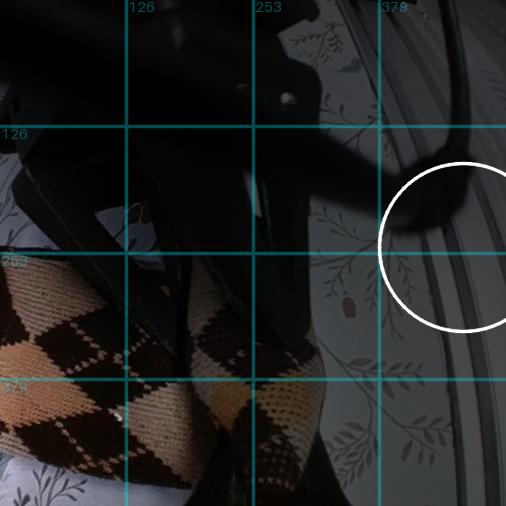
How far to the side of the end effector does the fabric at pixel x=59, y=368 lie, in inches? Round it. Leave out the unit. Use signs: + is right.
-3
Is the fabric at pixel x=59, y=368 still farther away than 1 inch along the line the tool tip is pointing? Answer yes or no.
No
